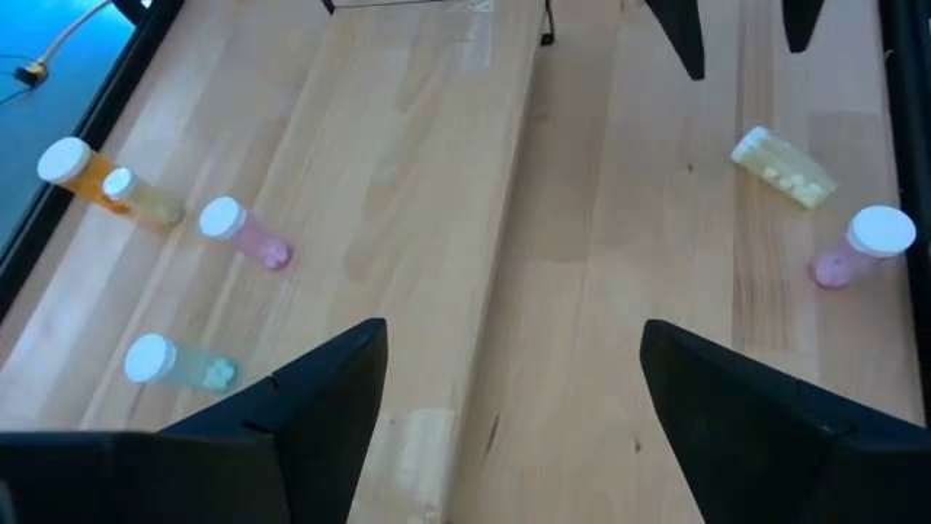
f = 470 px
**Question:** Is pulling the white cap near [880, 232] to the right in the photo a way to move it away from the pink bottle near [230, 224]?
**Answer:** yes

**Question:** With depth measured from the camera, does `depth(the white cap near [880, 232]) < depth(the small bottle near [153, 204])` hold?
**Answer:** yes

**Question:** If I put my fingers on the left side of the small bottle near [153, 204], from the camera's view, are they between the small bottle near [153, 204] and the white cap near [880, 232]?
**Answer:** no

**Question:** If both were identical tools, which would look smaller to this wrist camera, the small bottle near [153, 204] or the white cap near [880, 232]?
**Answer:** the small bottle

